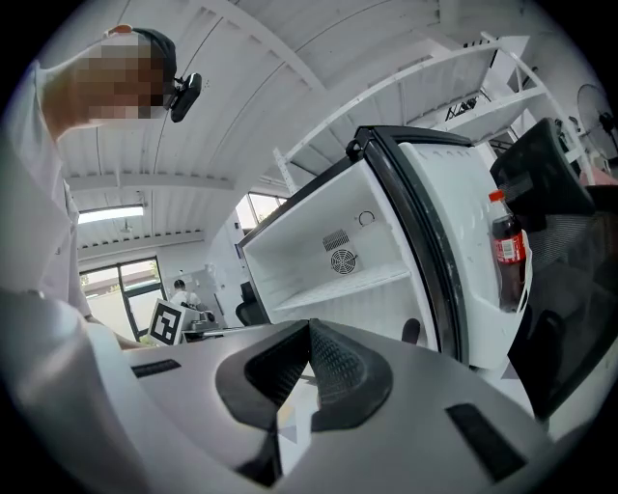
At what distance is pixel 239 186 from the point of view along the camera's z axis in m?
2.237

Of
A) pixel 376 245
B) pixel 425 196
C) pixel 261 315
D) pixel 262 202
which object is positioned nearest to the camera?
pixel 425 196

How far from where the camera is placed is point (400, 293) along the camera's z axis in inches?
14.83

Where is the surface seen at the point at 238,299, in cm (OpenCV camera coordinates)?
(-167.5, 120.7, 311.2)

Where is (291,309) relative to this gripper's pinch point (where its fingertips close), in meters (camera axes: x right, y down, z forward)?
(-0.052, 0.141, 0.332)

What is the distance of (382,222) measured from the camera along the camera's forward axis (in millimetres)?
379

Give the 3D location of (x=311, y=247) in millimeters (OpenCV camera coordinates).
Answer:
(6, -2, 521)

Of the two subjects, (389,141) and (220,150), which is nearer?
(389,141)

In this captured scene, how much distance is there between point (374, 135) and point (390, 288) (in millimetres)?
391

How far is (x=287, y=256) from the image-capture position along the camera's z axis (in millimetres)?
524

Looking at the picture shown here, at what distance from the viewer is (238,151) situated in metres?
1.720

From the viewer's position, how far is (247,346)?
0.205 feet

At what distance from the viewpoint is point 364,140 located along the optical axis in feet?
0.539

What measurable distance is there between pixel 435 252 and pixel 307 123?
2260 mm

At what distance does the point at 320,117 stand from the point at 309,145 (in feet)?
4.086

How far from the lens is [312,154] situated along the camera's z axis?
1.005 metres

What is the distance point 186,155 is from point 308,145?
1.658 m

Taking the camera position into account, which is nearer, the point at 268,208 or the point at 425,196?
the point at 425,196

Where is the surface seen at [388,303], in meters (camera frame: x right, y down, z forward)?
(0.240, 0.169, 0.398)

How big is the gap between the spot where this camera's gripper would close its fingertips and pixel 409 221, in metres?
0.165

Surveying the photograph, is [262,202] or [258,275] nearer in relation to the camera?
[258,275]

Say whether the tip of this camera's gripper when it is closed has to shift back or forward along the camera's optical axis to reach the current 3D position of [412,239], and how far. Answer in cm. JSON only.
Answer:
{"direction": "forward", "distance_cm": 5.7}

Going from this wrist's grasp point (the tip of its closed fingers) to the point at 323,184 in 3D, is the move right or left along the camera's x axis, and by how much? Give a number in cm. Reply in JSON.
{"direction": "right", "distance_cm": 3.1}

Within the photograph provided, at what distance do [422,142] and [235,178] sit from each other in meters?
2.699

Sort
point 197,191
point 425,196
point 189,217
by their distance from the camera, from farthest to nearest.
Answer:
point 189,217 → point 197,191 → point 425,196

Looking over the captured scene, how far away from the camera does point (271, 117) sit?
4.588ft

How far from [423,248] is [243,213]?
487.3cm
